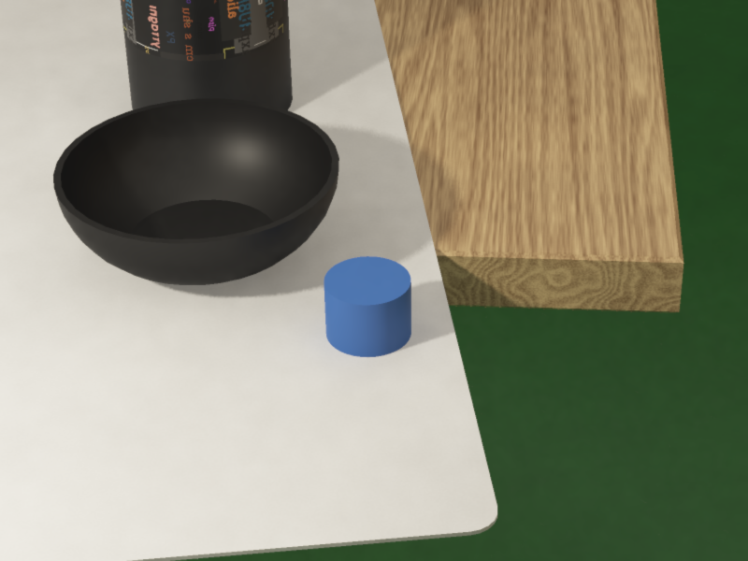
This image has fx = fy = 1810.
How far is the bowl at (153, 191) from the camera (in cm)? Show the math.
Physical size ~ 11.0 cm
Edge pixels: (55, 191), (335, 191)
Size in pixels = 335 - 55 = 280 px
Distance from the camera = focal length * physical size / size in pixels = 1810 * 11.0 / 280 = 71.1 cm
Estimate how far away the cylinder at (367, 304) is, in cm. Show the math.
Physical size ~ 4.0 cm
Edge pixels: (367, 256), (367, 356)
Size in pixels = 356 - 256 = 100 px
Distance from the camera = focal length * physical size / size in pixels = 1810 * 4.0 / 100 = 72.4 cm
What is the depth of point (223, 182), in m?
0.77
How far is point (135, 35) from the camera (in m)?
0.81
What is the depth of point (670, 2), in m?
2.83
